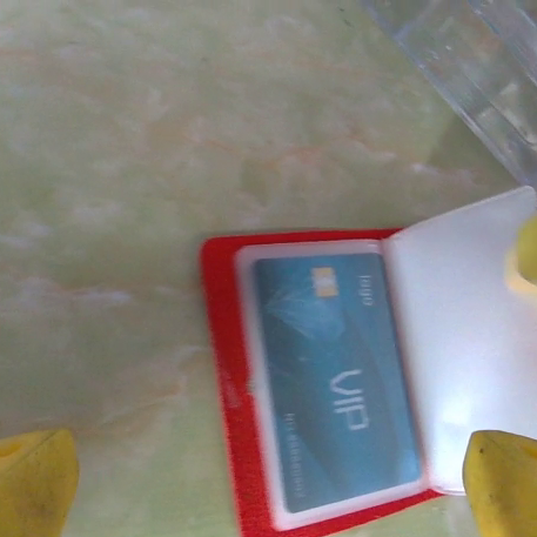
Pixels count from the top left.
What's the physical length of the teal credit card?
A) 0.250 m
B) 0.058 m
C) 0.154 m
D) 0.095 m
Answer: D)
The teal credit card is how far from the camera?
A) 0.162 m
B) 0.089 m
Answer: A)
